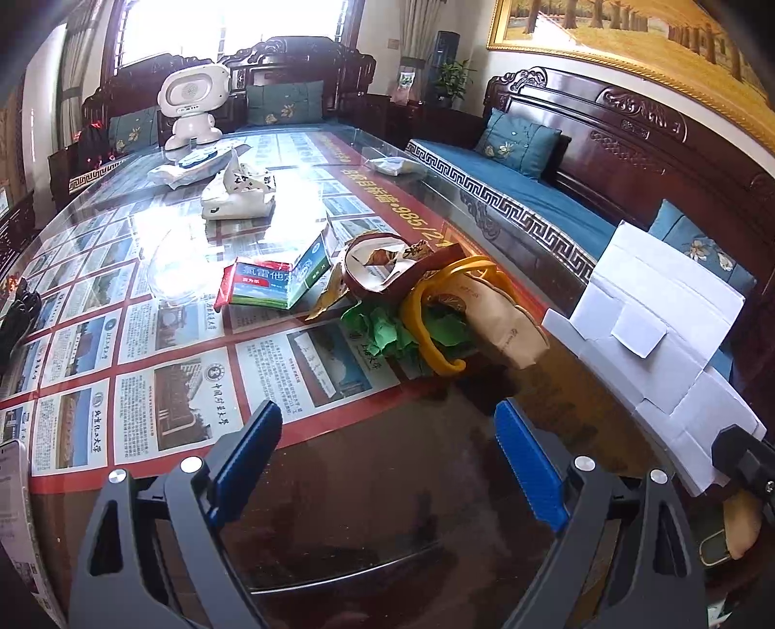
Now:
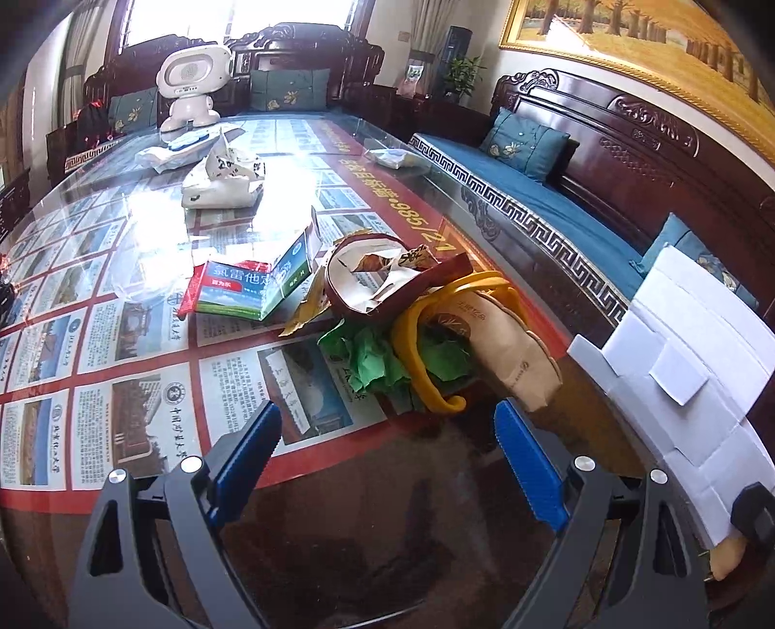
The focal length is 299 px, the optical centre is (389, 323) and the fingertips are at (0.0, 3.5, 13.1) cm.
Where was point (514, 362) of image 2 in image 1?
[504, 329]
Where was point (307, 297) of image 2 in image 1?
[327, 288]
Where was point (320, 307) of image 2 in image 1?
[339, 293]
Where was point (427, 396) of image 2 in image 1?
[433, 361]
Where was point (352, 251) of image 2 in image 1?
[362, 248]
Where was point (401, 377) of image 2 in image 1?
[410, 341]
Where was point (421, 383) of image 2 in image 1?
[427, 350]
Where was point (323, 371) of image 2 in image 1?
[344, 349]
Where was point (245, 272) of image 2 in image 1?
[270, 270]
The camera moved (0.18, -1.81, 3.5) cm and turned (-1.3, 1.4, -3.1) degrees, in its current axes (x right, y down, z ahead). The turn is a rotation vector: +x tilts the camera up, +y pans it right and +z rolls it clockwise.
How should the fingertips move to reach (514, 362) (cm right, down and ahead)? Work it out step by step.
Same point in image 1: (504, 329)
Lens distortion: small
Without the rotation = (504, 329) rotated by (1.3, -1.4, 3.1) degrees = (495, 328)
Shift in y = 328 − 362 = -34 px
Pixels from centre = 328 − 323 = 5 px
Depth = (focal length × move down − pixels from centre × move ahead) ÷ shift = (299 × (-1.81) − 5 × 3.5) ÷ (-34) = (-541.19 − 17.5) ÷ (-34) = -558.69 ÷ (-34) = 16.4 cm
Right of the camera ≈ 7.4 cm
Down from the camera ≈ 2.3 cm
Offset = (right, down, depth) − fingertips = (7.4, 2.3, 16.4) − (0.0, 3.5, 13.1) = (7.4, -1.2, 3.3) cm
Between the fingers? no
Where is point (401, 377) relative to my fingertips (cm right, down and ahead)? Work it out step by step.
Same point in image 1: (410, 341)
Lens distortion: small
Without the rotation = (410, 341) rotated by (1.3, -1.4, 3.1) degrees = (402, 335)
Shift in y = 335 − 377 = -42 px
Pixels from centre = 335 − 323 = 12 px
Depth = (focal length × move down − pixels from centre × move ahead) ÷ shift = (299 × (-1.81) − 12 × 3.5) ÷ (-42) = (-541.19 − 42) ÷ (-42) = -583.19 ÷ (-42) = 13.9 cm
Right of the camera = (x − centre x) × depth ÷ focal length = (401 − 389) × 13.9 ÷ 299 = 0.6 cm
Down from the camera = (y − centre y) × depth ÷ focal length = (377 − 323) × 13.9 ÷ 299 = 2.5 cm
Offset = (right, down, depth) − fingertips = (0.6, 2.5, 13.9) − (0.0, 3.5, 13.1) = (0.6, -1.0, 0.8) cm
Between the fingers? maybe
